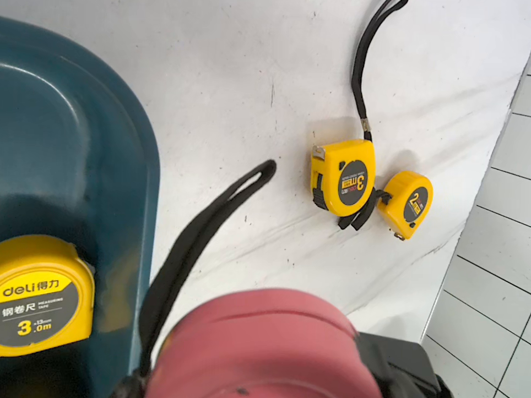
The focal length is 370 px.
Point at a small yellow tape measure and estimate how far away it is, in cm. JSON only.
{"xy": [25, 293], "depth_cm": 16.8}
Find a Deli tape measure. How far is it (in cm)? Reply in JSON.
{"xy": [345, 192], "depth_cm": 29.1}
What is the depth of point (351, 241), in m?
0.37
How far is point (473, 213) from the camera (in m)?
0.59
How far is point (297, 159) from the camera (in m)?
0.29
